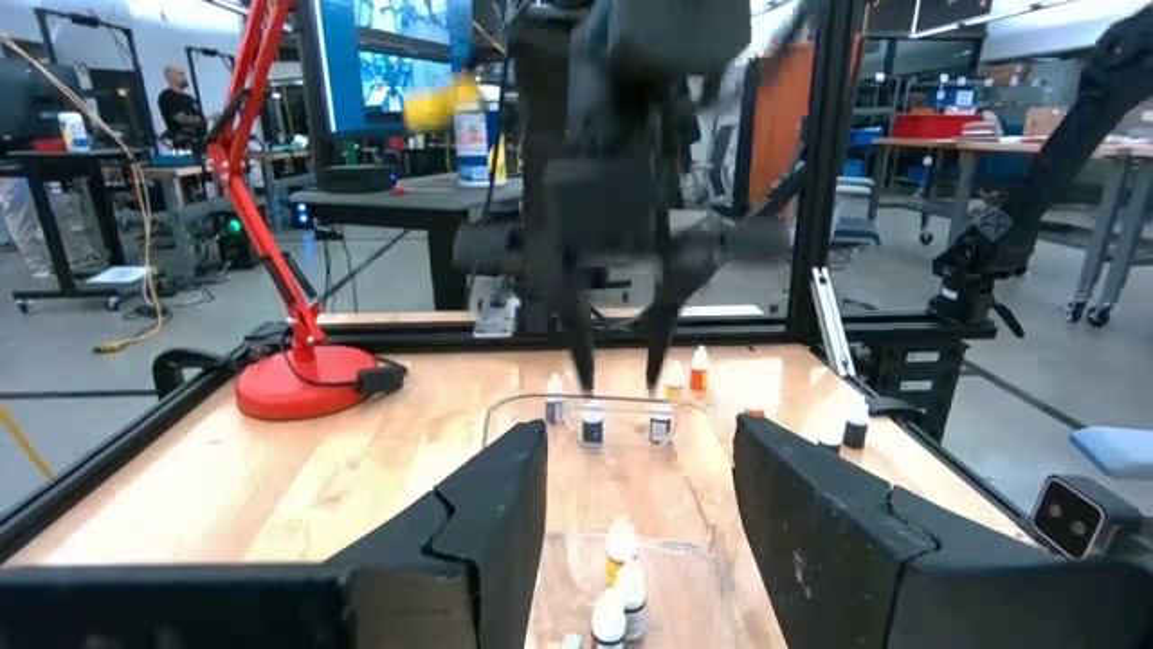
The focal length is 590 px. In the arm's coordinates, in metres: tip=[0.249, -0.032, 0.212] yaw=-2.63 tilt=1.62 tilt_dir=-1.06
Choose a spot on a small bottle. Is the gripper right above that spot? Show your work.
Small bottle: at (609, 622)
Spot straight below the gripper: below the picture
Error right in the picture ≈ 0.007 m
Error up in the picture ≈ 0.172 m
Picture right, in the arm's axes = (cos(yaw), sin(yaw)) = (cos(-2.63), sin(-2.63)) = (-0.872, -0.490)
Picture up, in the arm's axes = (-sin(yaw), cos(yaw)) = (0.490, -0.872)
Move = error right × picture right + error up × picture up = 0.007 × (-0.872, -0.490) + 0.172 × (0.490, -0.872) = (0.078, -0.153) m
New position = tip + move = (0.249, -0.032) + (0.078, -0.153) = (0.327, -0.185) m
Length of the move = √(0.078² + (-0.153)²) = 0.172 m
Lined up (within 0.02 m)? 0.172 ≥ 0.02, so no
